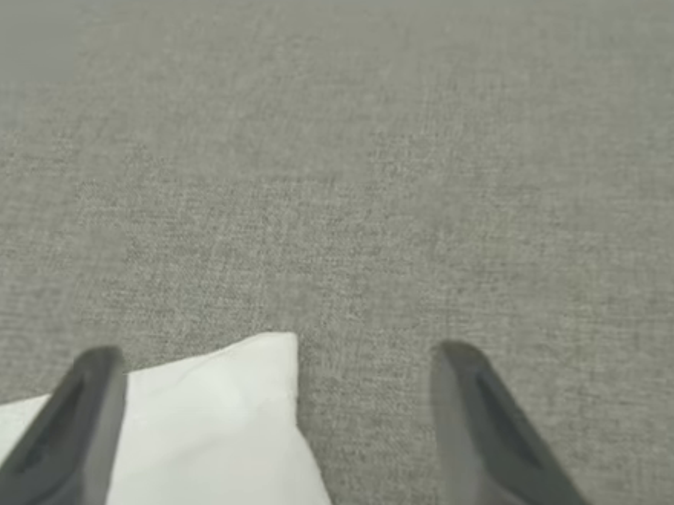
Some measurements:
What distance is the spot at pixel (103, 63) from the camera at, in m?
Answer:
Approximately 0.260 m.
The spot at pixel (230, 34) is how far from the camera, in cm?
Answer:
26.2 cm from the camera.
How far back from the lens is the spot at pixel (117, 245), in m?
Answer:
It's 0.207 m away.
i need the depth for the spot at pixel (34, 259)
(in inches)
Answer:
About 8.1 in.
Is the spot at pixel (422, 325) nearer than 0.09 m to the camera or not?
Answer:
no
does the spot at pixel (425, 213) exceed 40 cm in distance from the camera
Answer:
no
